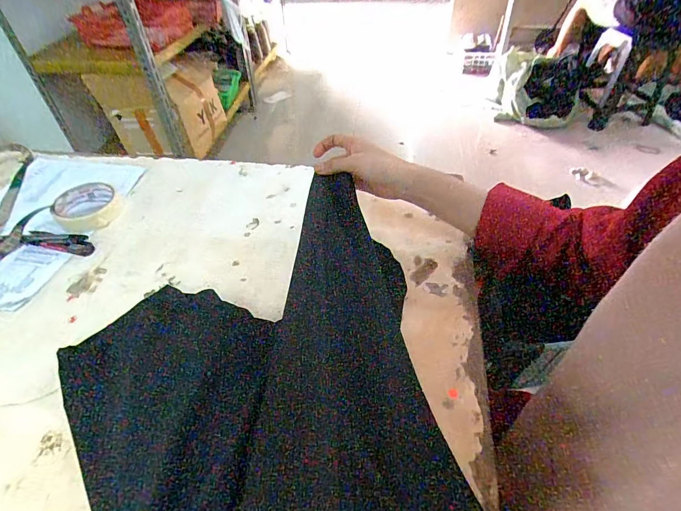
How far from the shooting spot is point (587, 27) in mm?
2040

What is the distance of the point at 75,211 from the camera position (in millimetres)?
536

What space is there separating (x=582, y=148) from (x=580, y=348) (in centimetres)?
213.0

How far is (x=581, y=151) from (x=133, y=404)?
2.297 m

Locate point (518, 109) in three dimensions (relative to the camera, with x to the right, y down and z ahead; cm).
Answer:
(97.5, -79.8, 206.9)

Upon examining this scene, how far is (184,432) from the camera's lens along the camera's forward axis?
1.110 feet

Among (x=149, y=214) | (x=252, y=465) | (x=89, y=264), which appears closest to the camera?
(x=252, y=465)

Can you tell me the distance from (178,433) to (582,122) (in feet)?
7.825

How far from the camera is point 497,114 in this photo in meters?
2.077

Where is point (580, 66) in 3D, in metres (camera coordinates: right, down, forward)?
(1.273, -1.002, 2.003)

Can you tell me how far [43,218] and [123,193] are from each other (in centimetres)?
10.5

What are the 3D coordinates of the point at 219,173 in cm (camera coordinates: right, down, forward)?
(-19.4, -13.3, 60.8)

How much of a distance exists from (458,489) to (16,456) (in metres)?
0.382

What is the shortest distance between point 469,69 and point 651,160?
3.710ft

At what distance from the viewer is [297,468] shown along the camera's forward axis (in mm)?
333

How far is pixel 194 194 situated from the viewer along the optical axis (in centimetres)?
56.9

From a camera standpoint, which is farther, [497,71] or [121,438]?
[497,71]

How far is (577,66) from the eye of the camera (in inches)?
79.61

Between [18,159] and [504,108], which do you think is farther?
[504,108]

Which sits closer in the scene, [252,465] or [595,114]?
[252,465]

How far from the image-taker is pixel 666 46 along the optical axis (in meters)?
1.874

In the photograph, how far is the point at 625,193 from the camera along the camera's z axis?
1.708 m

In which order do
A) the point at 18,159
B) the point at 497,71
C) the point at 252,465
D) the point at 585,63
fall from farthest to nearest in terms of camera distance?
1. the point at 497,71
2. the point at 585,63
3. the point at 18,159
4. the point at 252,465
